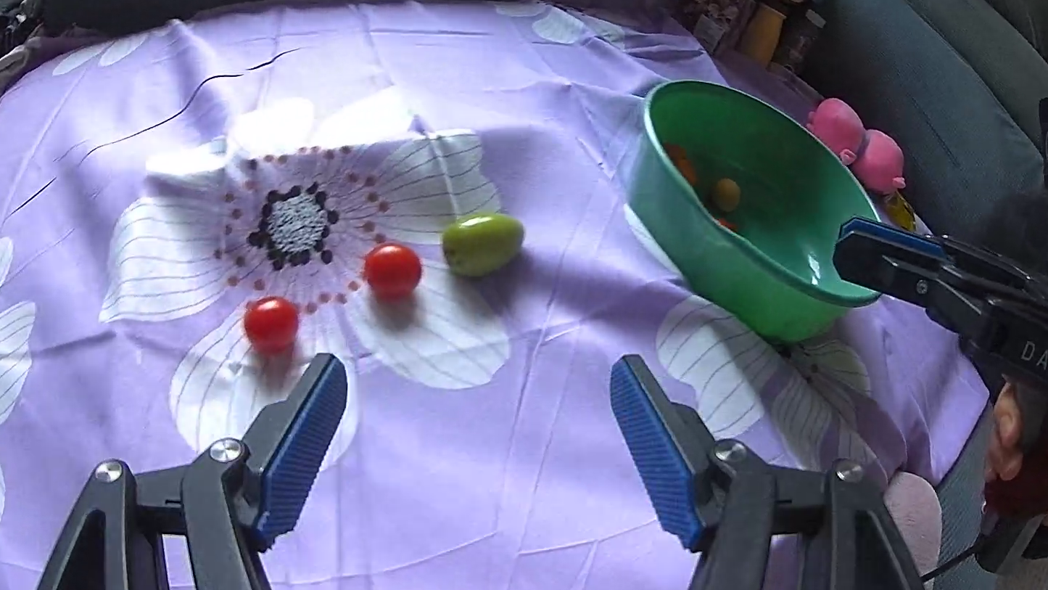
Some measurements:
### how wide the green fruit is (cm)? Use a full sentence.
The green fruit is approximately 3.0cm in width.

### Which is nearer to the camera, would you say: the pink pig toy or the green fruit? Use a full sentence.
Of the pink pig toy and the green fruit, the shallower in depth is the green fruit.

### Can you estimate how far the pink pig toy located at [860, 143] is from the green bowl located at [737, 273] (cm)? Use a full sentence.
The vector from the green bowl to the pink pig toy has a length of 50.6cm.

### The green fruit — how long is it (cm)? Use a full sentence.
The real-world length of the green fruit comes to approximately 4.3cm.

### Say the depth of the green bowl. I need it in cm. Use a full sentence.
Along the camera's viewing axis, the green bowl is 19.0cm out.

